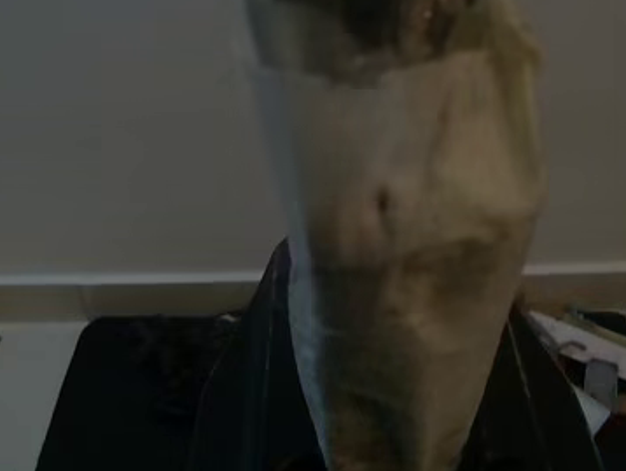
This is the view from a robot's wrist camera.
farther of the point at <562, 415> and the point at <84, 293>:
The point at <84, 293>.
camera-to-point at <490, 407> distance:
70mm.
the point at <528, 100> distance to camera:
60mm.
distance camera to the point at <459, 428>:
63mm.
